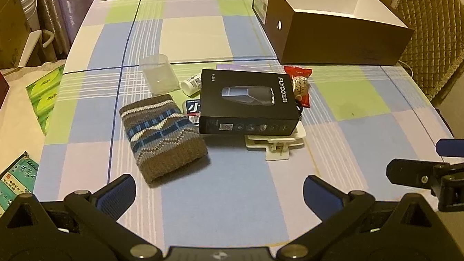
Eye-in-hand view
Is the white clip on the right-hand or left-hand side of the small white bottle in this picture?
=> right
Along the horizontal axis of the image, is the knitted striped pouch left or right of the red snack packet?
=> left
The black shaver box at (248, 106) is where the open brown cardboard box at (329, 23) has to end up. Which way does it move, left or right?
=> left
